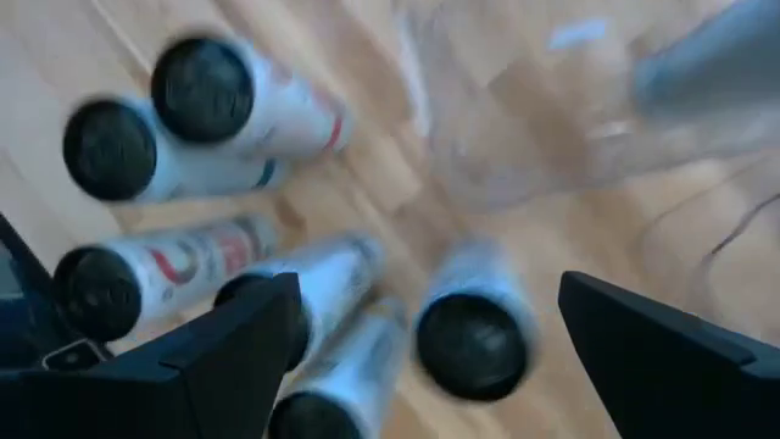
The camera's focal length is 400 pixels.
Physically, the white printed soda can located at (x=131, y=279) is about 5.8 in in length.
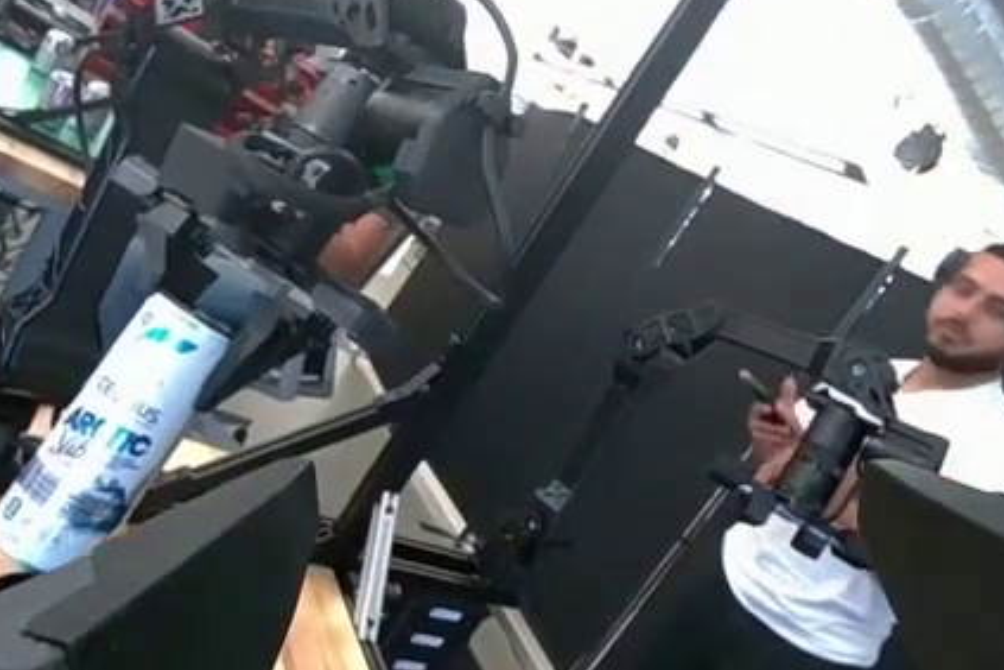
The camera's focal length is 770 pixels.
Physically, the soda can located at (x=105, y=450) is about 6.4 in in length.
